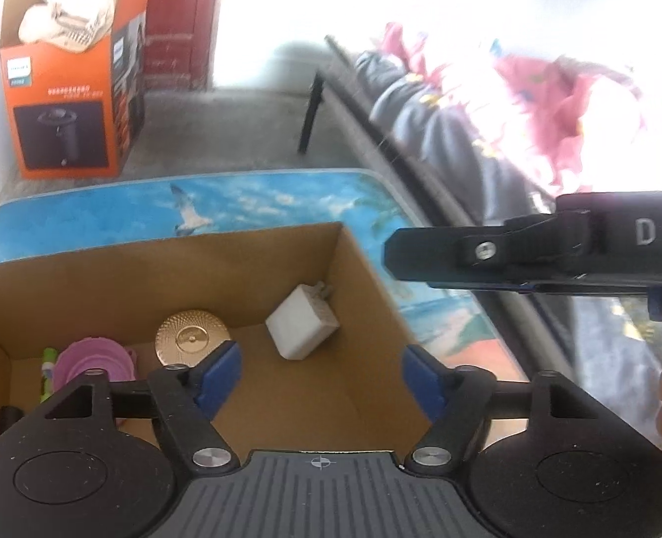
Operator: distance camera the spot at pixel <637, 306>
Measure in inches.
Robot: About 13.9 in.
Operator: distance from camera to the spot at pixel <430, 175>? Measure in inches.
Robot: About 24.5 in.
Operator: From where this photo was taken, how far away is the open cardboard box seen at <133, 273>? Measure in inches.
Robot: About 9.2 in.
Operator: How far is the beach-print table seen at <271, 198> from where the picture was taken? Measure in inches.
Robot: About 18.3 in.
